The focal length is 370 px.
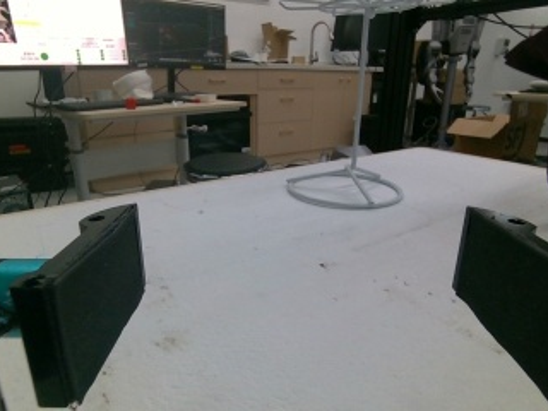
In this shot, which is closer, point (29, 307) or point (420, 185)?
point (29, 307)

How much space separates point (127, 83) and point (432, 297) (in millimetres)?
1814

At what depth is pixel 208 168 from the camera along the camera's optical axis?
1.046 metres

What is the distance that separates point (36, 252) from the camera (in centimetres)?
30.7

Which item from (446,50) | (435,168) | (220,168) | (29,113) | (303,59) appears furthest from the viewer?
(303,59)

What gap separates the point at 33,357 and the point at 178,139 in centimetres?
180.6

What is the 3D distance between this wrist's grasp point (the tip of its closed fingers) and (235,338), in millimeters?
121

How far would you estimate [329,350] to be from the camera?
0.664 feet

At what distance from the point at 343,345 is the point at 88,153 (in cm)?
172.8

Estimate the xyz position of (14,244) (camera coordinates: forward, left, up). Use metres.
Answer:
(0.324, 0.233, -0.035)

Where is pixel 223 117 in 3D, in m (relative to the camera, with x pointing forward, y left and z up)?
(2.254, 0.309, 0.536)

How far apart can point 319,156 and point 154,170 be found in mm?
1484

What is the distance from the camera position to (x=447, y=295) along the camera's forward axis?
0.261m

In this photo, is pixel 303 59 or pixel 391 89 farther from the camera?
pixel 303 59

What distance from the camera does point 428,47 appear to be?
2.772 meters

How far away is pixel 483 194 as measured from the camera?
523 millimetres

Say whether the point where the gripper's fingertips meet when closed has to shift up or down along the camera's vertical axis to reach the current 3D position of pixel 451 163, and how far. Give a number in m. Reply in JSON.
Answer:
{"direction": "up", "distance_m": 0.089}

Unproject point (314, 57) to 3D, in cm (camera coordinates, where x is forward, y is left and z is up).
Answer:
(319.9, -34.3, 127.2)

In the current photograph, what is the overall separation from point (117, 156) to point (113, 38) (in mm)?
528

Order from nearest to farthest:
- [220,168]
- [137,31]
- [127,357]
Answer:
[127,357] < [220,168] < [137,31]

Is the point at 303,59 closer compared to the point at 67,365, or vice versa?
the point at 67,365

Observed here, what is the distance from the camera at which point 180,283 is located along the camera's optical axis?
267 mm

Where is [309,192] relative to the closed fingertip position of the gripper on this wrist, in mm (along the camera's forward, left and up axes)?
(398, -42, 25)

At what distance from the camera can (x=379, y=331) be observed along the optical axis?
221 millimetres

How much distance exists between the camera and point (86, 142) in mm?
1639

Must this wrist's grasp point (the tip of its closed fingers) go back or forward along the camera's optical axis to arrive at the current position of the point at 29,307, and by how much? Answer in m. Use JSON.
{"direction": "back", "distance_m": 0.057}

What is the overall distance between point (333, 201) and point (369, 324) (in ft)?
0.855
